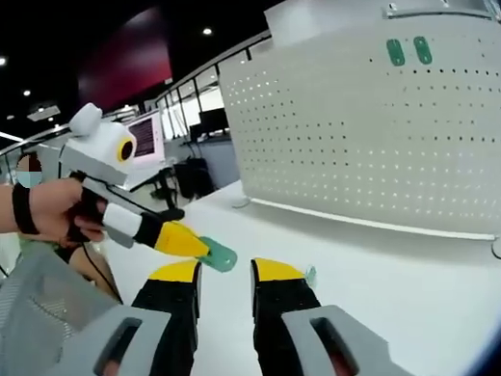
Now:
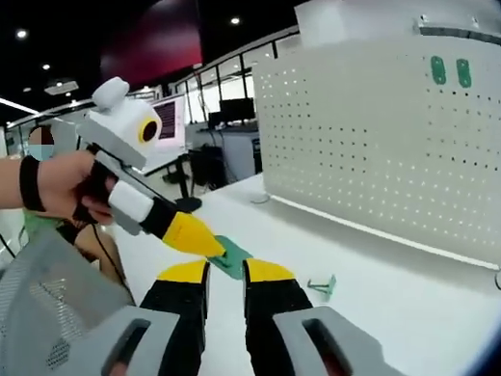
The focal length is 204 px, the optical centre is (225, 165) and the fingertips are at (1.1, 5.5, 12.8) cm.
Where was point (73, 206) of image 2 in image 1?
[66, 228]
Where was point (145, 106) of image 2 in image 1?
[121, 128]
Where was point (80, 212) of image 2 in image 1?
[73, 233]
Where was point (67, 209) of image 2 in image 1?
[60, 231]
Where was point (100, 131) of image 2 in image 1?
[82, 159]
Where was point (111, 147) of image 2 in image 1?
[97, 172]
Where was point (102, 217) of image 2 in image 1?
[94, 234]
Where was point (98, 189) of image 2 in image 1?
[90, 210]
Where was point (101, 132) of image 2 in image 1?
[83, 160]
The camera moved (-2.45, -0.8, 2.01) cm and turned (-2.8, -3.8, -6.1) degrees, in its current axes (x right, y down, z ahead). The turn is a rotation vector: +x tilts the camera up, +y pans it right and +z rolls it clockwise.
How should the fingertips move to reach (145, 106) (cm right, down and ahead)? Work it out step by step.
Match in image 1: (121, 128)
Lens distortion: too large to triangulate
Depth by eye ≈ 18.0 cm
Right of the camera ≈ -7.7 cm
Down from the camera ≈ -5.6 cm
From the fingertips = (right, down, depth) - fingertips = (-7.7, -5.6, 18.0) - (1.1, 5.5, 12.8) = (-8.8, -11.1, 5.2) cm
Between the fingers? no
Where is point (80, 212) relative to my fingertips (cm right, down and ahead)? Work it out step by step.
Match in image 1: (73, 233)
Lens distortion: too large to triangulate
Depth by eye ≈ 16.0 cm
Right of the camera ≈ -14.4 cm
Down from the camera ≈ 4.7 cm
From the fingertips = (right, down, depth) - fingertips = (-14.4, 4.7, 16.0) - (1.1, 5.5, 12.8) = (-15.5, -0.8, 3.2) cm
Between the fingers? no
